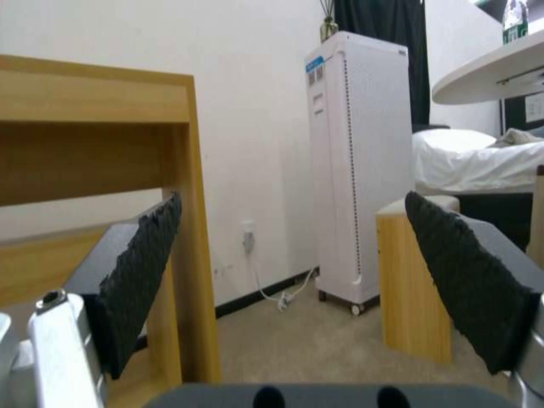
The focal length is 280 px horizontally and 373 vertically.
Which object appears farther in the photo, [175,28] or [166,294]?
[175,28]

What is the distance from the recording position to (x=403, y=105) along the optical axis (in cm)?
148.0

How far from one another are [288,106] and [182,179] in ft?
3.772

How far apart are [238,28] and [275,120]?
0.468 meters

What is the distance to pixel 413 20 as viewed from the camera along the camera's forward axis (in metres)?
2.638

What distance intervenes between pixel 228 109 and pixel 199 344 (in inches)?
41.43

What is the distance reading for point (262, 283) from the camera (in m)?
1.723

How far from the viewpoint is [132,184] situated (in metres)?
0.975

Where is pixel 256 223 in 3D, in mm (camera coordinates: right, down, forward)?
(-105, 92, 1698)

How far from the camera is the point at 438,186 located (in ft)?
7.017

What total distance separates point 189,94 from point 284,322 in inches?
38.45

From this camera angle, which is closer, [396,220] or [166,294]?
[166,294]

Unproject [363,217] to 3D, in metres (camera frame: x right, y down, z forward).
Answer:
(0.434, 0.052, 1.332)

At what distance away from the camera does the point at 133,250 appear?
3.41 inches

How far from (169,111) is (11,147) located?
470 millimetres

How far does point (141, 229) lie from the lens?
0.303 ft

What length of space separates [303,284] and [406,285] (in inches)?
35.99

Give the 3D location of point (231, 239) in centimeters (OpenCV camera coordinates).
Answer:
(-24.6, 15.5, 159.4)

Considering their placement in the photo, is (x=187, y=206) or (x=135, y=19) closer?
(x=187, y=206)

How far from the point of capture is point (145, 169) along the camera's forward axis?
39.16 inches

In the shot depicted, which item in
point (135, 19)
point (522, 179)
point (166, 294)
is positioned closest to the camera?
point (166, 294)

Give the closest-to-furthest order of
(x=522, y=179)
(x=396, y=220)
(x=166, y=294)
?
(x=166, y=294) < (x=396, y=220) < (x=522, y=179)

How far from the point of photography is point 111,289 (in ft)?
0.247
